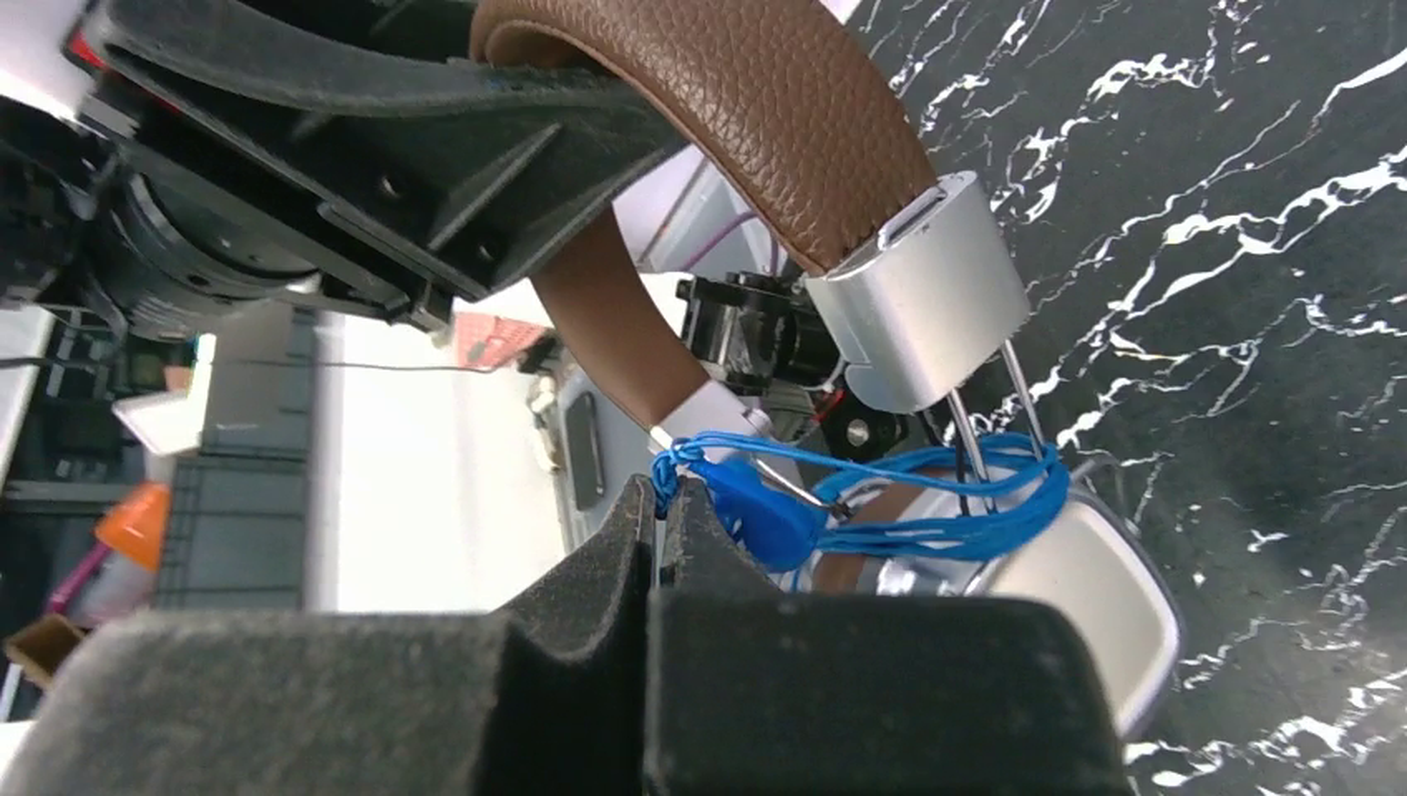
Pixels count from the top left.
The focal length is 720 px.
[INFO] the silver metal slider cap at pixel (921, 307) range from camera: 10.6 centimetres
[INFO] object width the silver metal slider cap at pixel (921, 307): 3.1 centimetres
